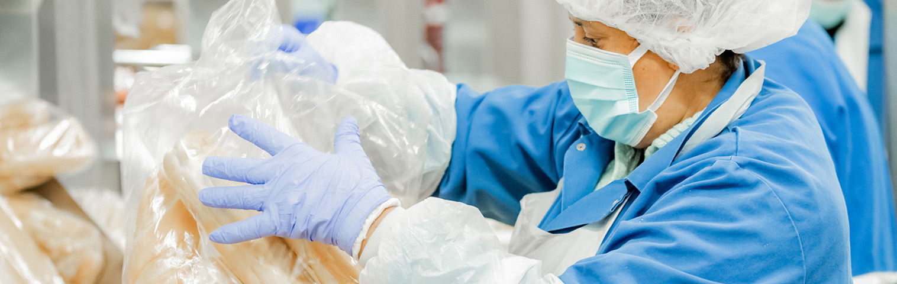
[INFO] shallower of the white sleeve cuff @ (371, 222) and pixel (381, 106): white sleeve cuff @ (371, 222)
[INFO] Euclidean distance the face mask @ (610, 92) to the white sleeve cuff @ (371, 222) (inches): 12.5
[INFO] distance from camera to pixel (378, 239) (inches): 30.6
